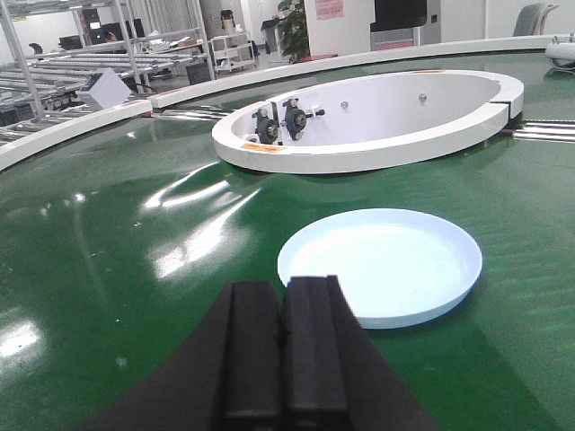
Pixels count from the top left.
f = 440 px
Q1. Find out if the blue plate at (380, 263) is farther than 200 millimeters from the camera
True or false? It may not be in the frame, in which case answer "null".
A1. true

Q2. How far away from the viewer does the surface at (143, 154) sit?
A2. Somewhere near 955 millimeters.

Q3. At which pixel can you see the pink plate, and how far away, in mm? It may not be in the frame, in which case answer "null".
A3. null

